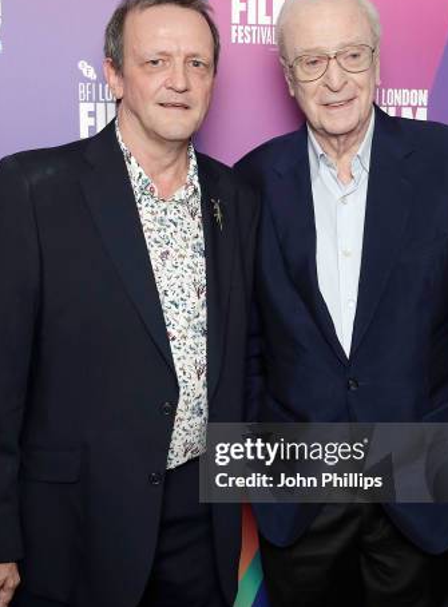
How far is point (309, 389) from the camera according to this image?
1934 millimetres

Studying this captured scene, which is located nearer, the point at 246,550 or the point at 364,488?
the point at 364,488

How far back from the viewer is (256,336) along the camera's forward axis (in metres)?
2.07

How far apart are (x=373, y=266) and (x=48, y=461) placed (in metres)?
0.82

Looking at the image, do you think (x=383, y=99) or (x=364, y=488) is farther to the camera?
(x=383, y=99)

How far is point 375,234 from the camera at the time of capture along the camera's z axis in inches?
74.9

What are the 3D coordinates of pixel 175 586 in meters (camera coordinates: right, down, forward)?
(-0.11, 0.66, 1.94)

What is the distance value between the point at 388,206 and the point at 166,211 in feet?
1.66

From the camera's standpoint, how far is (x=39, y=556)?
1.79m

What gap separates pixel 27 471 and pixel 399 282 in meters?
0.91

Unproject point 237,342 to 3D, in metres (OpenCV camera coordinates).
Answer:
(0.03, 0.09, 1.90)

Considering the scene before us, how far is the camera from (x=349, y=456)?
1955 mm

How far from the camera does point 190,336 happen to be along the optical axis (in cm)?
180

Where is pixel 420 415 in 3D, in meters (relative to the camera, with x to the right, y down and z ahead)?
(0.45, 0.26, 1.94)

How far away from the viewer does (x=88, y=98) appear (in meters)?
2.29

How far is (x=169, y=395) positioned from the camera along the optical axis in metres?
1.75

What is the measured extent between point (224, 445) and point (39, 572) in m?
0.48

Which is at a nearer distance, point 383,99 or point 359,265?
point 359,265

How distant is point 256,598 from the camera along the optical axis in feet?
8.13

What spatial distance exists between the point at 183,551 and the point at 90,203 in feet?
2.68

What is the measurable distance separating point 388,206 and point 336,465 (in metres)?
0.61
